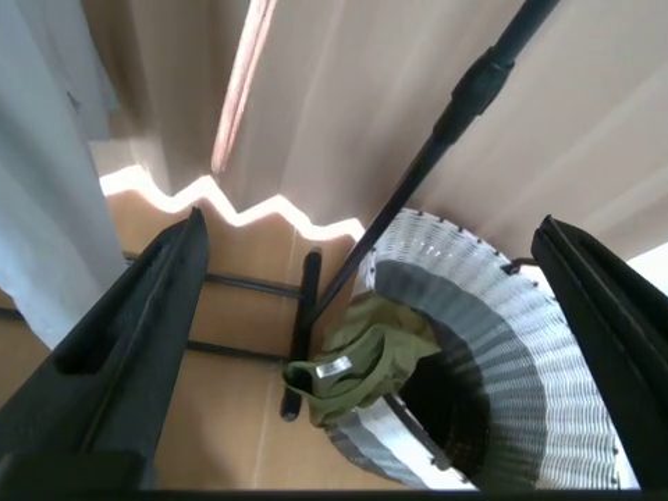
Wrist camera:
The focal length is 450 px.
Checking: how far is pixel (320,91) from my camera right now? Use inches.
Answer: about 29.3 in
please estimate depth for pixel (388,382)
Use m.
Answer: about 0.543 m
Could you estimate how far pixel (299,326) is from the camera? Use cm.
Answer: about 103.3 cm
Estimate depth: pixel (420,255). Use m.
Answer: about 0.796 m
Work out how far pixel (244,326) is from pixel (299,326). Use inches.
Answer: about 4.9 in
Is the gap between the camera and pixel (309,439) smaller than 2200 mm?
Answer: yes
